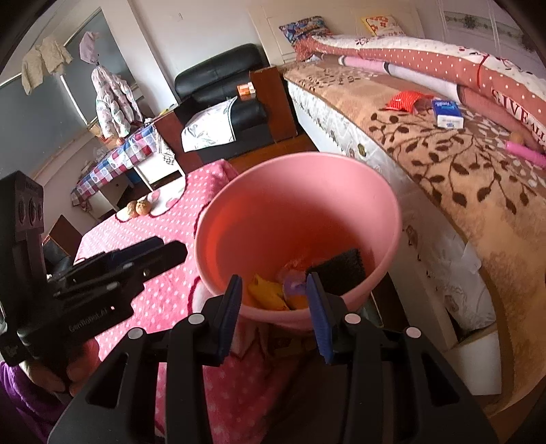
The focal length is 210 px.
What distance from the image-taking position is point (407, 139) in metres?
0.282

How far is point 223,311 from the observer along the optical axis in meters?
0.086

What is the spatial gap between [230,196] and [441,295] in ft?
1.290

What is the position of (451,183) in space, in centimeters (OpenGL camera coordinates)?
(23.6, 5.5, -20.1)

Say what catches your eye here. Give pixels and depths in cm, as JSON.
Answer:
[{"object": "pink bucket", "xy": [297, 191], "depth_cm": 30.9}]

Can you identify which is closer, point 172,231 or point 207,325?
point 207,325

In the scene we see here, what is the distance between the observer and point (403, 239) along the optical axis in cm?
38.7

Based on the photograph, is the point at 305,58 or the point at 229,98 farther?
the point at 229,98

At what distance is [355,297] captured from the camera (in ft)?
0.450

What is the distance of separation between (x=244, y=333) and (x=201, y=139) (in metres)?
1.337

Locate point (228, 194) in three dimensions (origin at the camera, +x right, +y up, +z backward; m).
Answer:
(-0.062, 0.042, -0.280)

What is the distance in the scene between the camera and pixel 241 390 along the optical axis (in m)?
0.164

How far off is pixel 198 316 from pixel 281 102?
4.598 ft

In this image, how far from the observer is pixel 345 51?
0.692 m

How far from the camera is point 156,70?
4.293 ft

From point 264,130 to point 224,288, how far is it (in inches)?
52.68

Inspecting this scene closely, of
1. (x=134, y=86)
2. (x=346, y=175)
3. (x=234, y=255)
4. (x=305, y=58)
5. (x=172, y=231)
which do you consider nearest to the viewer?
(x=346, y=175)

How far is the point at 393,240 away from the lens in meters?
0.155
